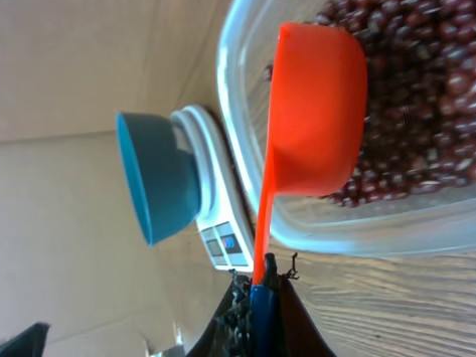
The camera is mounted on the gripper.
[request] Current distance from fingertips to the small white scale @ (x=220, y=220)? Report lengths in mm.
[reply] approx 304 millimetres
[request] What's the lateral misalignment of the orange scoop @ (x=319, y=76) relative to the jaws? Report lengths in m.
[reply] My estimate is 0.015 metres right.
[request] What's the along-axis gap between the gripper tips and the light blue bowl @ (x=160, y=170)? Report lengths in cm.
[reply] 23.5 centimetres or so.
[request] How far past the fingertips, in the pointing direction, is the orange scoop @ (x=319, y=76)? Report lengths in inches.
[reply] Still 1.2 inches.
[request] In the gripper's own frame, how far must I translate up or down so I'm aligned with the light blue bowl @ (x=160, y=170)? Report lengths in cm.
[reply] Go 6.4 centimetres down.
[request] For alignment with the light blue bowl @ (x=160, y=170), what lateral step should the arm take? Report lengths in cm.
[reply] Should be 11.6 centimetres left.
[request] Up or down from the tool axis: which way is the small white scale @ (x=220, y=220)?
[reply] Move down.
